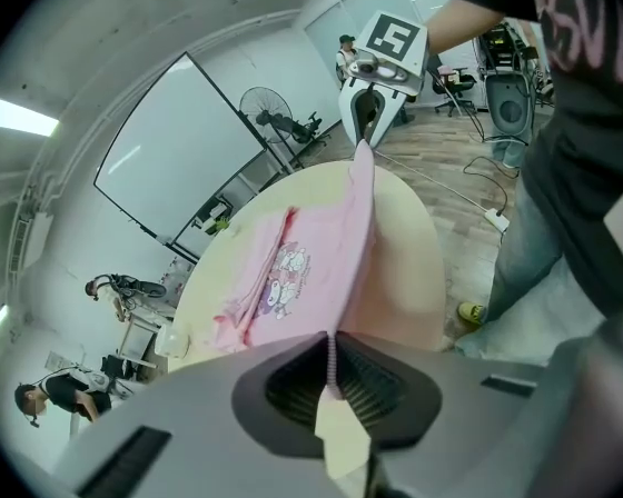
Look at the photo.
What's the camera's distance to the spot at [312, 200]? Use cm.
Approximately 48 cm.
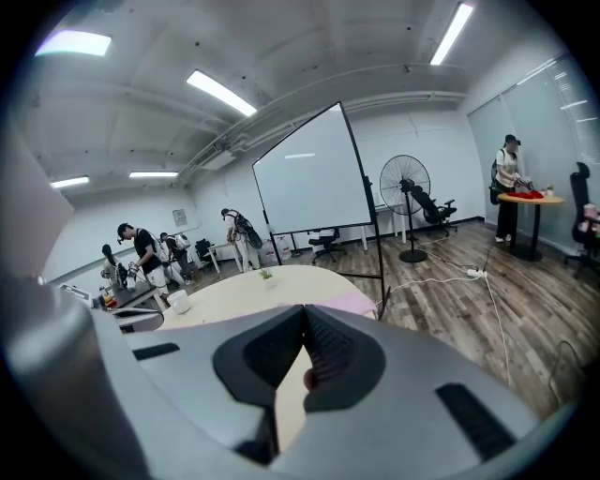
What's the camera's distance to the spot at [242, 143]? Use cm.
Approximately 265 cm.
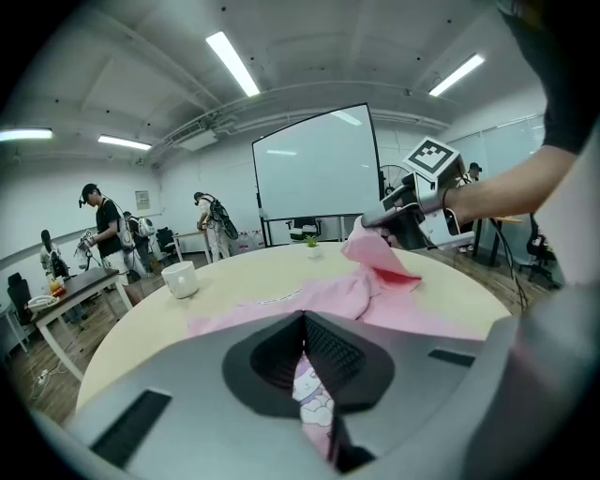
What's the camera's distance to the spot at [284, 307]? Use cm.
Approximately 26 cm.
